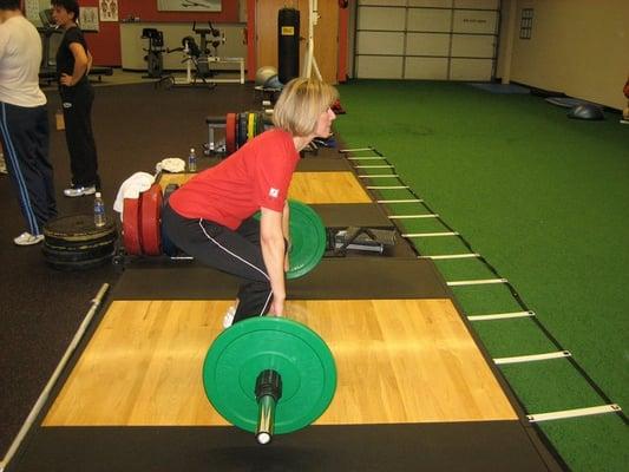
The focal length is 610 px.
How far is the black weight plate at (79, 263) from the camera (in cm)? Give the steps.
Opposite edges: (45, 261), (112, 259)
Physical size ≈ 34.8 cm
Size in the image = √((112 − 45)² + (261 − 259)²) = 67 px
Depth = focal length × physical size / size in the image = 610 × 34.8 / 67 = 316.8 cm
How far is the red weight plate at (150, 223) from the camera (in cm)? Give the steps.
Opposite edges: (153, 184), (153, 255)
Physical size ≈ 35.0 cm
Size in the image = 255 − 184 = 71 px
Depth = focal length × physical size / size in the image = 610 × 35.0 / 71 = 300.7 cm
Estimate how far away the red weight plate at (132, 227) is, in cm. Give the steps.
Opposite edges: (130, 198), (132, 255)
Physical size ≈ 28.0 cm
Size in the image = √((132 − 130)² + (255 − 198)²) = 57 px
Depth = focal length × physical size / size in the image = 610 × 28.0 / 57 = 299.6 cm
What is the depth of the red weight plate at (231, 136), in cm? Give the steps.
Opposite edges: (231, 112), (230, 154)
Physical size ≈ 35.4 cm
Size in the image = √((231 − 230)² + (154 − 112)²) = 42 px
Depth = focal length × physical size / size in the image = 610 × 35.4 / 42 = 514.1 cm
